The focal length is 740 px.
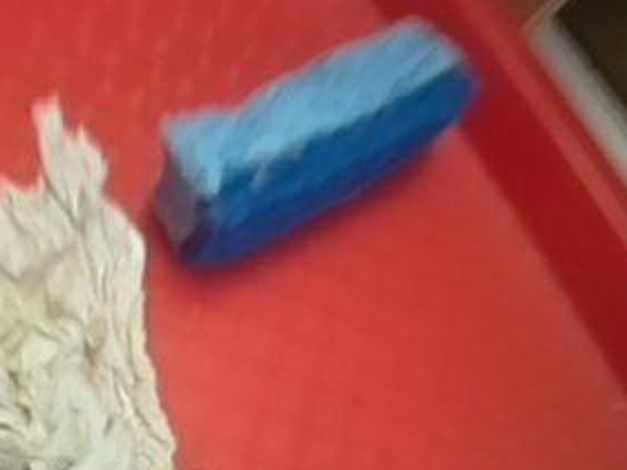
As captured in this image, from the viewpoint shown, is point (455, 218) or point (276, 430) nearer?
point (276, 430)

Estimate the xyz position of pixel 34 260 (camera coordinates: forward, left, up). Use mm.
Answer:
(109, 42, -3)

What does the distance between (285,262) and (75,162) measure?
0.046m

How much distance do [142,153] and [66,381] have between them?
0.223 ft

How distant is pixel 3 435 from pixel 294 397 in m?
0.061

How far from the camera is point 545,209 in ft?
0.562

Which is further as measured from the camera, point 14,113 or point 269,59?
point 269,59

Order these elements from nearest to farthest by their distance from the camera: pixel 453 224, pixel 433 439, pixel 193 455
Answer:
pixel 193 455 < pixel 433 439 < pixel 453 224

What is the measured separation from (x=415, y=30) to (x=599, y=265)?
0.062 m

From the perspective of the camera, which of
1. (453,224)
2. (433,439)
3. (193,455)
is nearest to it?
(193,455)

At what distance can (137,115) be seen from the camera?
0.149 m

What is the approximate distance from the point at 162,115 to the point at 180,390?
0.058m

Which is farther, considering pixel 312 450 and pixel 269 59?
pixel 269 59

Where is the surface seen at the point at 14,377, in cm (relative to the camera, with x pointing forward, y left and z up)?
(9.0, 3.8, -1.8)

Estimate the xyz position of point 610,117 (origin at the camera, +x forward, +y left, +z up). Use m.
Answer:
(0.214, -0.076, 0.030)

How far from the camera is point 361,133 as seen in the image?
0.130 m

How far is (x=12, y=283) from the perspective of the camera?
105mm

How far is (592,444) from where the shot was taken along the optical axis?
155 mm

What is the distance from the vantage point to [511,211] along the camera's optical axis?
0.174m

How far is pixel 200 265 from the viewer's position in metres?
0.137

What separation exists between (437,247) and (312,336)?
3.7 cm

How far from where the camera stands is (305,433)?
131mm

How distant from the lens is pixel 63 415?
0.082 meters
